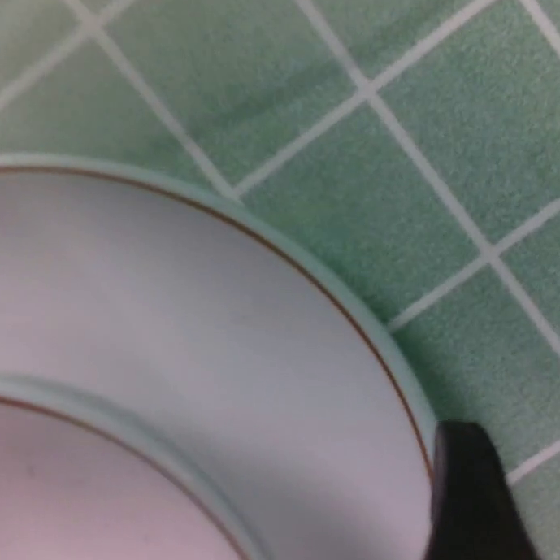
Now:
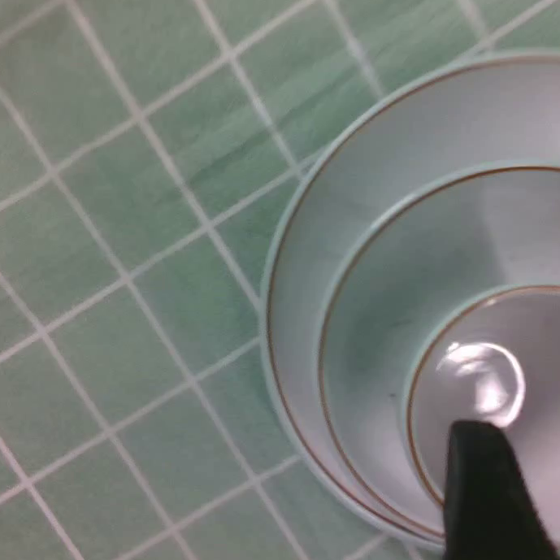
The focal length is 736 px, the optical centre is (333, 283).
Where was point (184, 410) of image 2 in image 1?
out of view
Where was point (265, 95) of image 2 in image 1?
out of view
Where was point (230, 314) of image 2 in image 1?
out of view
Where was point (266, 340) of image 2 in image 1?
out of view
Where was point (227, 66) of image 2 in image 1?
out of view
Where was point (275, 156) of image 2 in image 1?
out of view
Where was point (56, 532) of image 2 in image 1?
out of view
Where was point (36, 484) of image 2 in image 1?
out of view
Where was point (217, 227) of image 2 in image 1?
out of view
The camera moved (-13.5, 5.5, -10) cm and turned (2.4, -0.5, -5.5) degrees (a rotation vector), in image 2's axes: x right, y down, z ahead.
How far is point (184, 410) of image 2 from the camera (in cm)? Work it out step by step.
Same point in image 1: out of view, so can't triangulate
Depth ≈ 29.3 cm
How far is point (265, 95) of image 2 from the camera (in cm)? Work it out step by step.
Same point in image 1: out of view, so can't triangulate
Depth ≈ 27.4 cm
